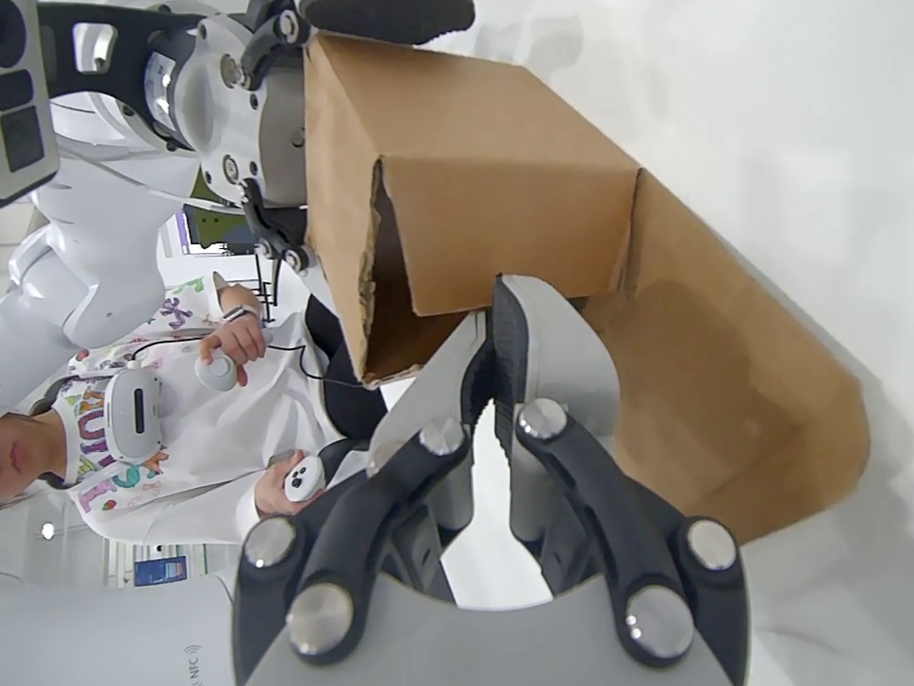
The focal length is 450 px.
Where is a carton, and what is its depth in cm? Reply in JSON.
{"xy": [448, 172], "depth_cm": 10.9}
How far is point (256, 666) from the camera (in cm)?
5.3
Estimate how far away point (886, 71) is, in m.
0.082
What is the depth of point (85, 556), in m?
3.570
